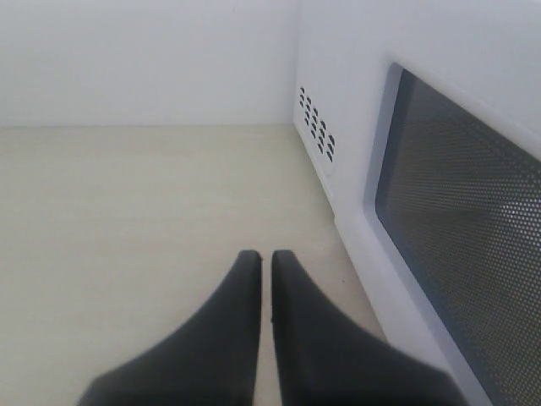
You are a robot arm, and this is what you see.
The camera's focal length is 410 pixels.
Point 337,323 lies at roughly 7.3 cm from the camera.
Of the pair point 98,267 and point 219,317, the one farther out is point 98,267.
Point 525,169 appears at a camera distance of 19.1 cm.
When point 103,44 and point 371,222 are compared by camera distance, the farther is point 103,44.
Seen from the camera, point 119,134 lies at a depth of 63.7 cm.
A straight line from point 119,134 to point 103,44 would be 13.3 cm long.
